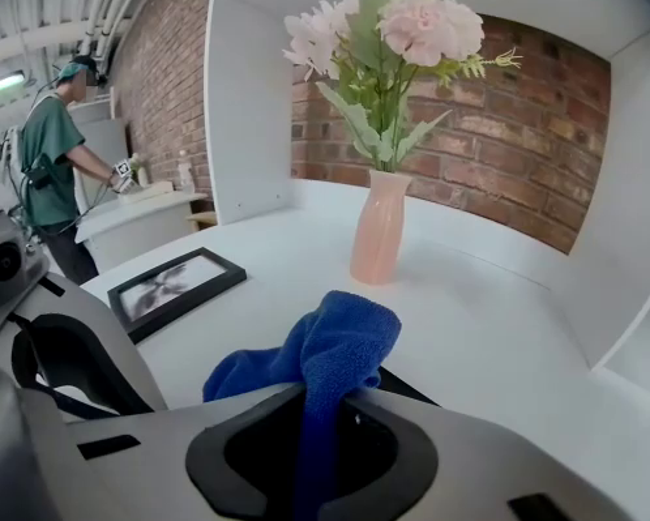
Let me check the distance from the spot at [293, 388] to the cloth near [334, 334].
Answer: 3.6 cm.
What's the range from the camera to the cloth near [334, 334]?
Answer: 10.3 cm.
For this image, determine the depth of the spot at [289, 222].
Answer: 43.7 cm.
Distance of the spot at [392, 192] from the lens?
Answer: 19.8 cm.
